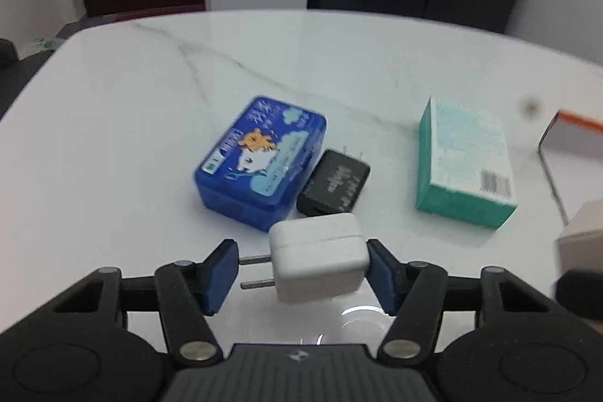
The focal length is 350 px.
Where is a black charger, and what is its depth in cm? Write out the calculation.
Location: (334, 183)
Edges: (309, 177), (356, 199)
Size in the image = √((356 - 309)² + (199 - 177)²) = 52 px
True size ≈ 3.3 cm
Depth = focal length × true size / size in the image = 350 × 3.3 / 52 = 22.2 cm
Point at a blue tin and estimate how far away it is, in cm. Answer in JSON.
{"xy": [261, 156], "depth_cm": 21.6}
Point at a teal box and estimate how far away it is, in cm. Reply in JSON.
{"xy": [465, 163], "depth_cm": 22.9}
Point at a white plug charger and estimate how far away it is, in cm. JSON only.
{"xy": [317, 263], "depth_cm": 13.2}
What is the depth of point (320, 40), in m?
0.381
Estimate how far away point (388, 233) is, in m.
0.224
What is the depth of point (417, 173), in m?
0.260
